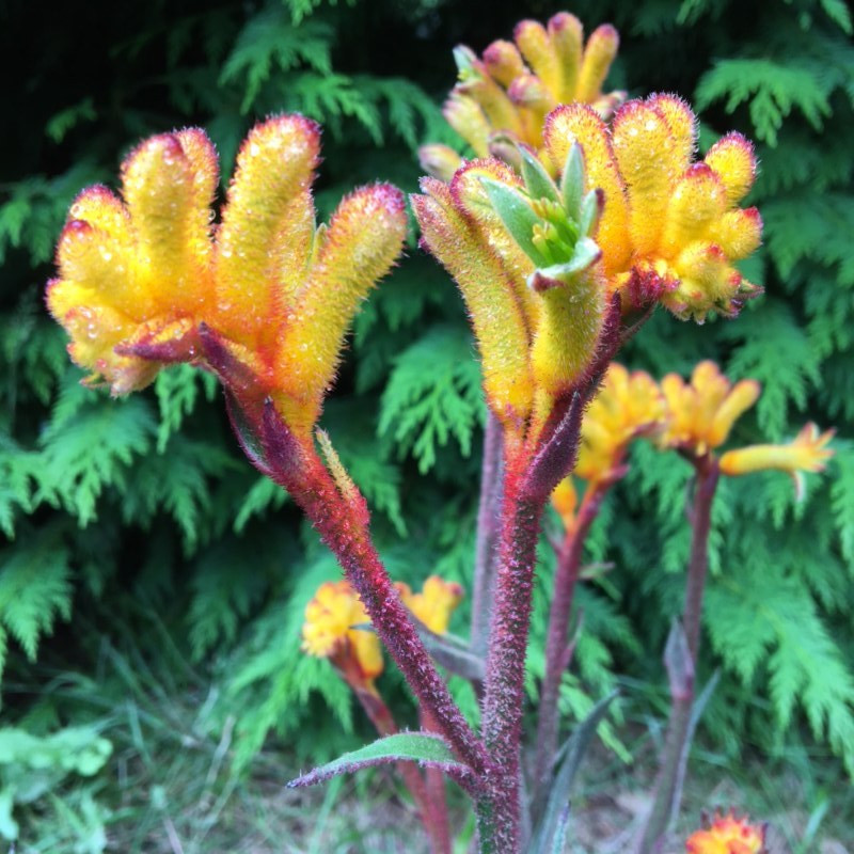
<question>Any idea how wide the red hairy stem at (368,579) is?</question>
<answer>approx. 0.6 centimetres</answer>
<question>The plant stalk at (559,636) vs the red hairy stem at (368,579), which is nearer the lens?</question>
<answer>the red hairy stem</answer>
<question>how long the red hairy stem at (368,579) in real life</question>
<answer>approx. 7.4 centimetres</answer>
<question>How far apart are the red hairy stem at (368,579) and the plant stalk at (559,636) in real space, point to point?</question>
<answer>approx. 12.3 centimetres</answer>
